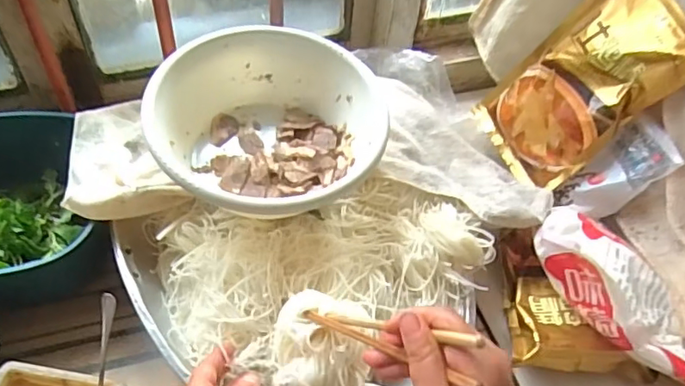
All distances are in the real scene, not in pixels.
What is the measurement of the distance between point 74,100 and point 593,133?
2.320 feet

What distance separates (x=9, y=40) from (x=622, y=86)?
0.775 m

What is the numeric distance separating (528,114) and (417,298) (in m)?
0.348

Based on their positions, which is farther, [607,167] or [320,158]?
[607,167]

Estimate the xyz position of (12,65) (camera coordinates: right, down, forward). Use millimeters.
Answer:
(-449, -175, 715)

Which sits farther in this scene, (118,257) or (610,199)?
(610,199)

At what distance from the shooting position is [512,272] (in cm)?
68.8

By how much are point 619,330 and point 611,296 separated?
1.56 inches

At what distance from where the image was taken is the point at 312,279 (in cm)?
54.4

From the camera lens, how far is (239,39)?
653 mm

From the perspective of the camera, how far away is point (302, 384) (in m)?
0.478

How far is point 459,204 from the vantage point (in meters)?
0.649

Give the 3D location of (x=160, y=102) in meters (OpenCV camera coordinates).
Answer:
(-0.198, -0.098, 0.585)

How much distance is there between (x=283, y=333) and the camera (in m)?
0.499

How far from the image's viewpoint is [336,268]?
0.550 meters

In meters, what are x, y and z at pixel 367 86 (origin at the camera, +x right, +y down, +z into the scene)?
(0.027, -0.121, 0.643)

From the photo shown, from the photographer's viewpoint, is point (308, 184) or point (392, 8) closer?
point (308, 184)

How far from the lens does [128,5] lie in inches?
28.44

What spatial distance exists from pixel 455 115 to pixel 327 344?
44.4cm

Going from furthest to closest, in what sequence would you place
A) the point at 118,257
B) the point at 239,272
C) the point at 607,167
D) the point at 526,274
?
the point at 607,167, the point at 526,274, the point at 118,257, the point at 239,272

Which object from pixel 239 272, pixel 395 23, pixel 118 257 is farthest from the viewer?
pixel 395 23

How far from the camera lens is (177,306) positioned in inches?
22.79

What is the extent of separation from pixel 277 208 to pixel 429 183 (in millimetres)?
192
